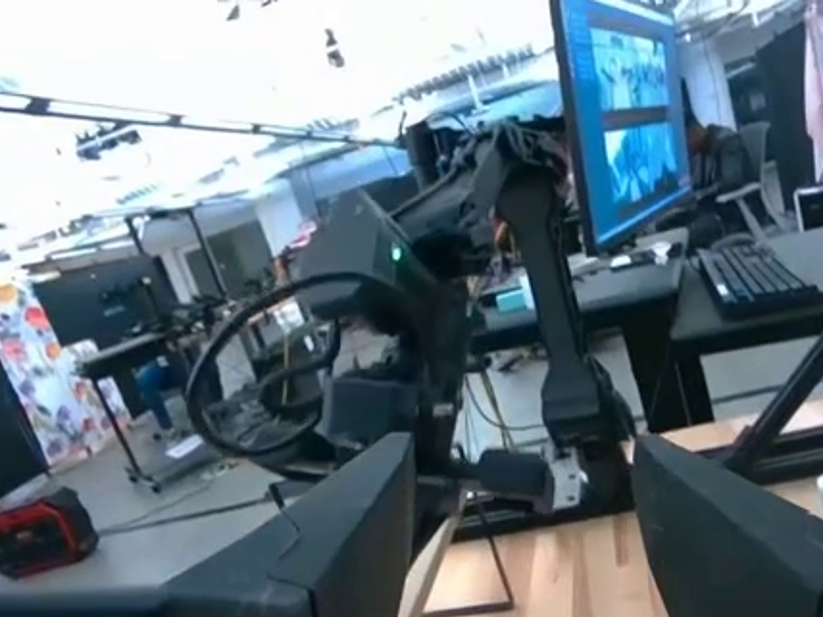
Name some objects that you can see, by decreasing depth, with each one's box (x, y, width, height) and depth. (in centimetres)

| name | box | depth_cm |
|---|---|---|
| black desk | [79, 334, 136, 158] | 386.5 |
| black computer monitor | [552, 0, 138, 254] | 107.3 |

